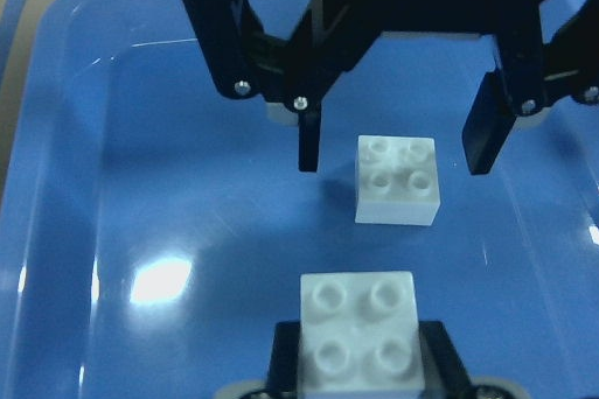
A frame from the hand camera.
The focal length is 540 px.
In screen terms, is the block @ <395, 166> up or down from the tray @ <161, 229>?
up
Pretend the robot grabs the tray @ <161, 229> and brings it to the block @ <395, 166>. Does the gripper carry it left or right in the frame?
right
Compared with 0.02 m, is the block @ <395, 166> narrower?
No
